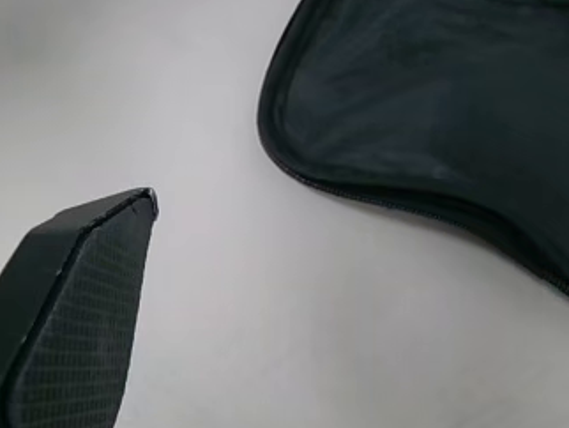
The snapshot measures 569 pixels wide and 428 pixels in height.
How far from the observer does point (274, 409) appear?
0.229 metres

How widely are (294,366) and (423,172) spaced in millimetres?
82

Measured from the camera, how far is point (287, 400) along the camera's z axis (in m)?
0.230

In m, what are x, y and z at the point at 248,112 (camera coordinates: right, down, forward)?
(-0.014, -0.041, 0.279)

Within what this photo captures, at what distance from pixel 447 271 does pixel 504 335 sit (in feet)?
0.093

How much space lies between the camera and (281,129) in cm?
26.7

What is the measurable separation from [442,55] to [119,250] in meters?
0.214

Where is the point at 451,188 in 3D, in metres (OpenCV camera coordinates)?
(0.060, -0.009, 0.249)

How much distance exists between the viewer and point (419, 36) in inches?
10.96

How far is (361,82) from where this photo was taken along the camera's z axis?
0.899ft

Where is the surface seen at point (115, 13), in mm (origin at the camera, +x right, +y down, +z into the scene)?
(-75, -89, 307)

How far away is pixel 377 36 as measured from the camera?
0.282m

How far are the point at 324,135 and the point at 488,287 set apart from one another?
81 millimetres

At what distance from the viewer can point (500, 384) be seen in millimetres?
229

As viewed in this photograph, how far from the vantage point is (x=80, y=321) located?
76 mm

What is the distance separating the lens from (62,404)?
72 mm

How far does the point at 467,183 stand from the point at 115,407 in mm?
186
